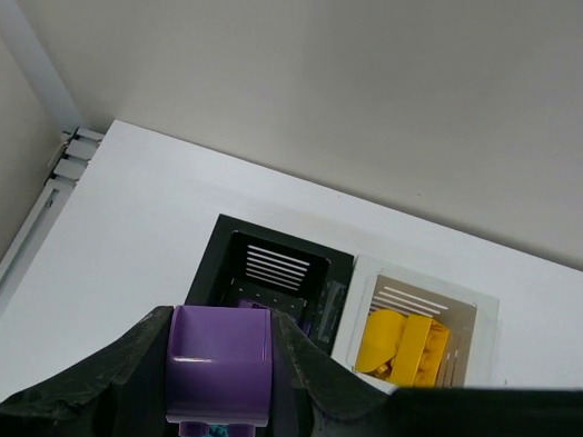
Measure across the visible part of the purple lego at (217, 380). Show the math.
Real size ≈ 3.6 cm
Opposite edges: (216, 424), (221, 309)
Apparent size = √((221 − 216)² + (424 − 309)²) = 115 px
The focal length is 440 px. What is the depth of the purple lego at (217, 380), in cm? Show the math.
Distance from the camera = focal length × real size ÷ apparent size = 440 × 3.6 ÷ 115 = 13.8 cm
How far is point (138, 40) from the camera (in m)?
0.395
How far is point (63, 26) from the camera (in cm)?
41.1
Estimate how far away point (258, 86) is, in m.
0.393
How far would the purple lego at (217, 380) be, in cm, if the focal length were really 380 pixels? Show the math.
Distance from the camera = focal length × real size ÷ apparent size = 380 × 3.6 ÷ 115 = 11.9 cm
